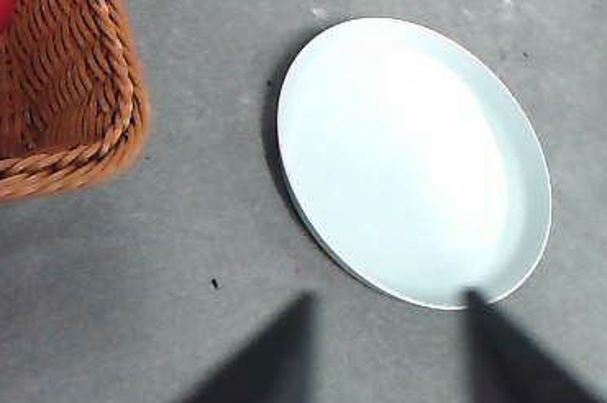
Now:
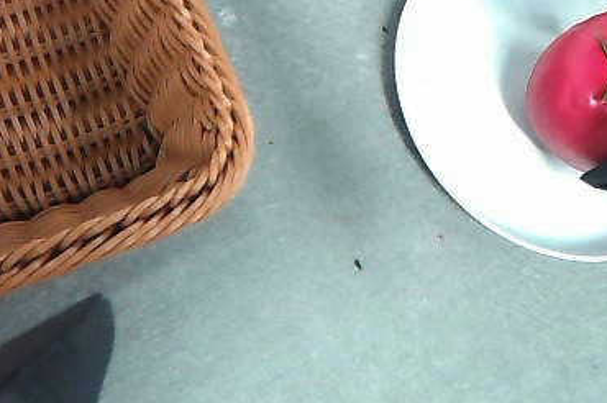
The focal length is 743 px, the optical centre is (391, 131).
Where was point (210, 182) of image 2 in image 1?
[101, 153]
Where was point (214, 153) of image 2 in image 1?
[109, 129]
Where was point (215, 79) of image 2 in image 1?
[123, 65]
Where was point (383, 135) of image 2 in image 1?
[255, 171]
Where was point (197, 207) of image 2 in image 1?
[82, 173]
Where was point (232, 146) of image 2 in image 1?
[128, 126]
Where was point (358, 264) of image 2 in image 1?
[215, 284]
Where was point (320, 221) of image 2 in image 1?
[184, 237]
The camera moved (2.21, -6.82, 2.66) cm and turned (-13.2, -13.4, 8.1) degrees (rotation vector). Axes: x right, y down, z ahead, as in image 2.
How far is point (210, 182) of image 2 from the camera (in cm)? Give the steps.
In image 1: (101, 153)
Lens distortion: small
Without the rotation = (101, 153) rotated by (13.2, 13.4, -8.1) degrees = (279, 11)
Disparity in y = 11 − 182 = -171 px
Pixels from centre = 11 − 131 = -120 px
Depth = (focal length × move down − pixels from centre × move ahead) / disparity = (743 × (-6.82) − (-120) × 2.66) / (-171) = (-5067.26 − (-319.2)) / (-171) = -4748.06 / (-171) = 27.8 cm
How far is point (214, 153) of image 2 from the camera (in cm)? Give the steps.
In image 1: (109, 129)
Lens distortion: small
Without the rotation = (109, 129) rotated by (13.2, 13.4, -8.1) degrees = (281, -13)
Disparity in y = -13 − 153 = -166 px
Pixels from centre = -13 − 131 = -144 px
Depth = (focal length × move down − pixels from centre × move ahead) / disparity = (743 × (-6.82) − (-144) × 2.66) / (-166) = (-5067.26 − (-383.04)) / (-166) = -4684.22 / (-166) = 28.2 cm
